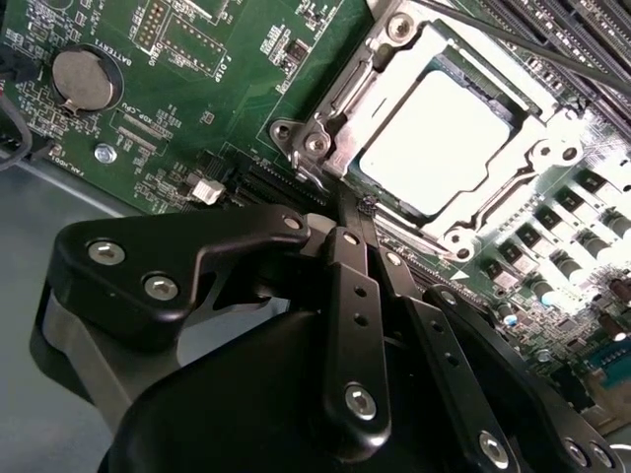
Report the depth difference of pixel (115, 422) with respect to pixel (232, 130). Approximately -8.2 centimeters
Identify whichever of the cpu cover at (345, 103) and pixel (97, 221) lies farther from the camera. The cpu cover at (345, 103)
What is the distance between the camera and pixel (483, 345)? Approximately 10.1 centimeters
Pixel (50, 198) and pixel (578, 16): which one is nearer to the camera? Pixel (578, 16)
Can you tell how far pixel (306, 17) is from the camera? Approximately 12.6 centimeters
